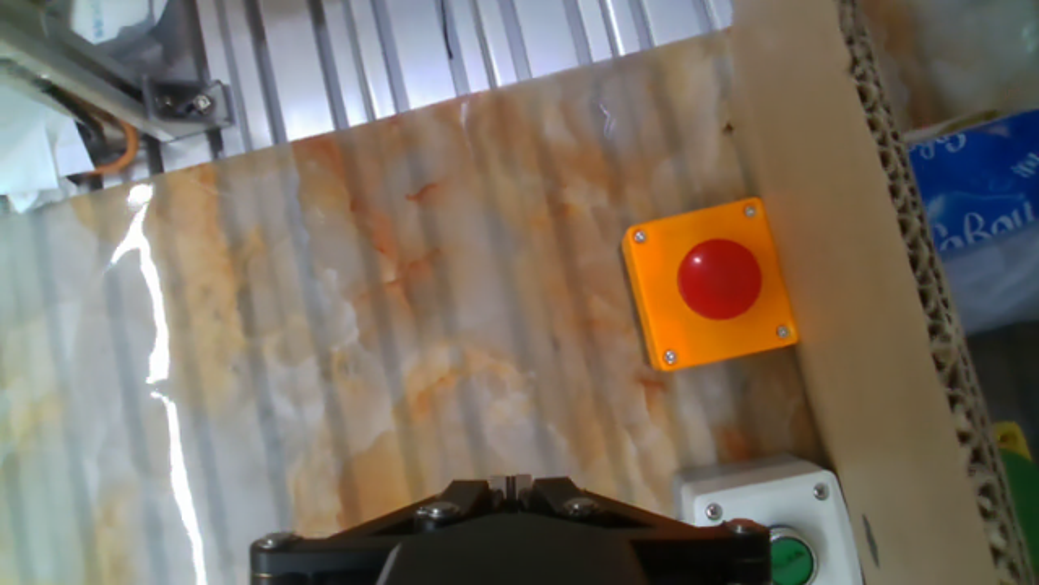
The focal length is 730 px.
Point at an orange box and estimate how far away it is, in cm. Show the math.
Position in the image: (690, 340)
Edge pixels: (691, 213), (726, 358)
Size in pixels = √((726 - 691)² + (358 - 213)²) = 149 px
Actual size ≈ 7.7 cm
Depth = focal length × actual size / size in pixels = 730 × 7.7 / 149 = 37.7 cm
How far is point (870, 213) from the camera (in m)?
0.18
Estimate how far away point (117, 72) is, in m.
0.41
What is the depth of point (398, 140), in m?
0.46
